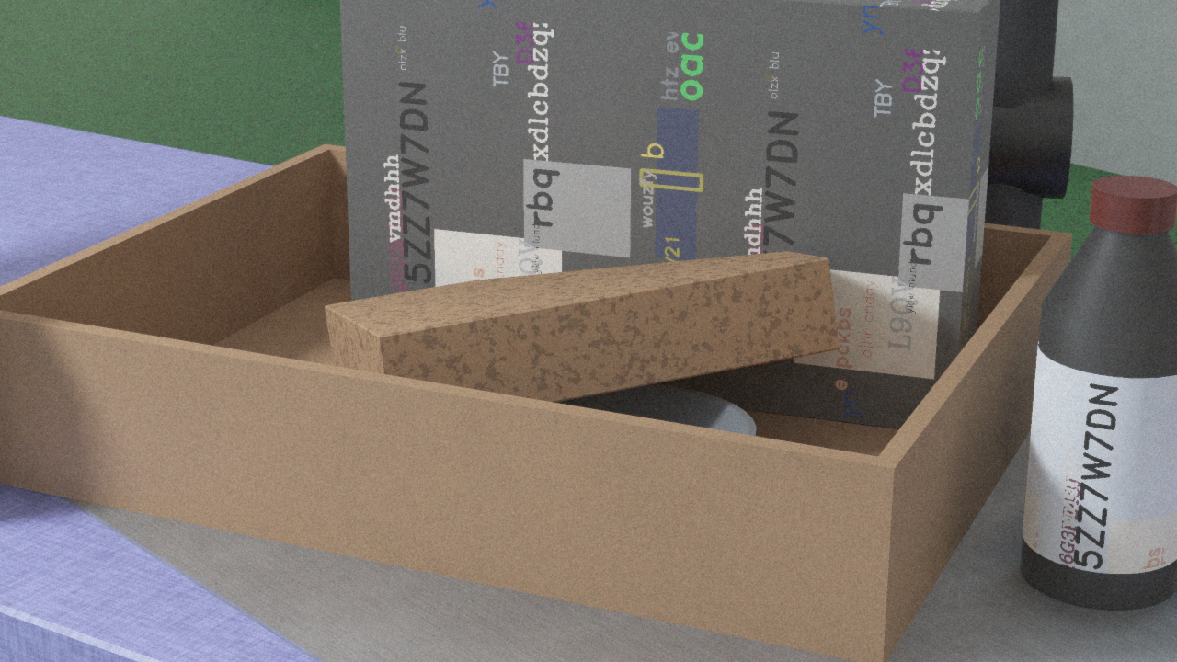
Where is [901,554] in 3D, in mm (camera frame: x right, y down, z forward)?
(110, 78, 715)

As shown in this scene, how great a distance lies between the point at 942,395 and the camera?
750 mm

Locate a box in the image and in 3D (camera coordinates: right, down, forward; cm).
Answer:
[594,325], at (0.2, -0.2, 83.0)

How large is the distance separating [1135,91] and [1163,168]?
151 millimetres

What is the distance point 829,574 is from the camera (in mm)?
709

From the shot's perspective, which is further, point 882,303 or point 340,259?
point 340,259

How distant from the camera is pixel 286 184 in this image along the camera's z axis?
105.2 centimetres

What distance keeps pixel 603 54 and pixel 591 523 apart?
0.807 feet

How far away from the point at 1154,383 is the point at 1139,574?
0.075 meters

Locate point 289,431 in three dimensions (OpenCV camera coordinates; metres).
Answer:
(-0.115, 0.039, 0.786)

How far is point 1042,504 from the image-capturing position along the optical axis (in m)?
0.756

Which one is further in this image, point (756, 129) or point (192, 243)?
point (192, 243)

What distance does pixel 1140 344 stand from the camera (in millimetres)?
717

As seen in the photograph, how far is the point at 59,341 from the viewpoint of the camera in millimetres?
819

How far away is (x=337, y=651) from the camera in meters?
0.721

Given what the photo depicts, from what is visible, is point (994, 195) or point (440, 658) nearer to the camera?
point (440, 658)

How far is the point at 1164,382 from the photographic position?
0.723 metres

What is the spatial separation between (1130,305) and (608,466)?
193 millimetres
